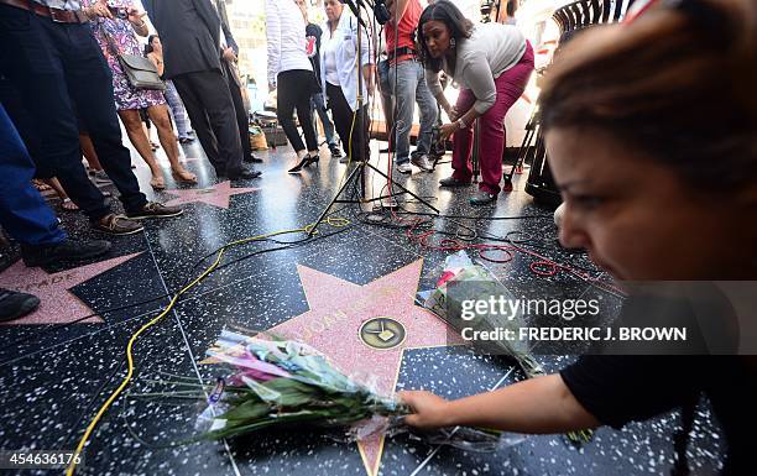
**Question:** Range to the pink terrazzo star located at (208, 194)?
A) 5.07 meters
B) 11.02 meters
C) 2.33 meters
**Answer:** C)

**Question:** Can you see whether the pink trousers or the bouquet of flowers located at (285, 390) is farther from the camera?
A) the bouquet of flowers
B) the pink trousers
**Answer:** B)

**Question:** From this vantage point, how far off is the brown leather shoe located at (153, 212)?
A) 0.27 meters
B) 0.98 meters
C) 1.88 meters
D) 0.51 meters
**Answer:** C)

